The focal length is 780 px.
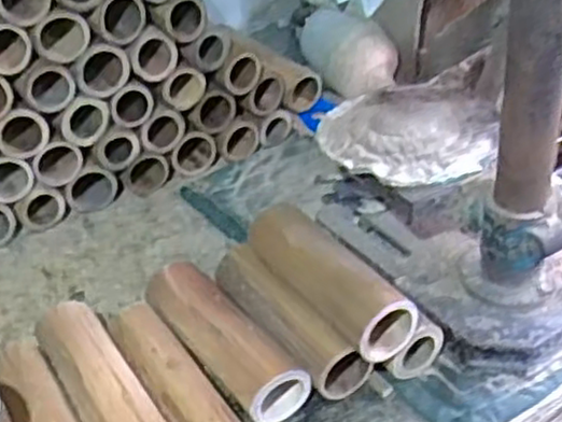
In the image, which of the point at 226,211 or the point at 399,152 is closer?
the point at 399,152

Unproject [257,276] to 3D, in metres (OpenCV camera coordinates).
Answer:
(-0.021, 0.060, 0.716)

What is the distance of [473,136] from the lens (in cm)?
72.0

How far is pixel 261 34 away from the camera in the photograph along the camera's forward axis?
117.6cm

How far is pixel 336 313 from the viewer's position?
2.069 ft

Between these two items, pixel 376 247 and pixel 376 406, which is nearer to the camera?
pixel 376 406

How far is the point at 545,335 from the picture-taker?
65.6cm

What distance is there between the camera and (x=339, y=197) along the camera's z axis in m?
0.82

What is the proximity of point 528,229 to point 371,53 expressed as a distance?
411mm

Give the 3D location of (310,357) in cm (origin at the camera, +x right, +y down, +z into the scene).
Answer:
(2.5, 12.5, 65.8)

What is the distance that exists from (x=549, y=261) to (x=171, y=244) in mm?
396

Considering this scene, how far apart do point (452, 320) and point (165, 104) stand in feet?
1.35

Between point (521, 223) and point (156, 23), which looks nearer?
point (521, 223)

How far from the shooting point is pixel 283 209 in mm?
720

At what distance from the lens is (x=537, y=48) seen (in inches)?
21.92

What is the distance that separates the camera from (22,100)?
0.81m

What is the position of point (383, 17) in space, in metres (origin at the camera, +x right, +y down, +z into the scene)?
(0.128, -0.237, 0.981)

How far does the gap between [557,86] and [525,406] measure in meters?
0.27

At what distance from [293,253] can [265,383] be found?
0.12 meters

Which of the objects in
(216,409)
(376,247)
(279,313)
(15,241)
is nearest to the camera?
(216,409)

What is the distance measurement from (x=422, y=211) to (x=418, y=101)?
5.83 inches

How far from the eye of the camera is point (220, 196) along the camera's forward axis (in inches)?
36.34

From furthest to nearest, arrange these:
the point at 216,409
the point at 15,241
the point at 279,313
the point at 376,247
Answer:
the point at 15,241 > the point at 376,247 > the point at 279,313 > the point at 216,409
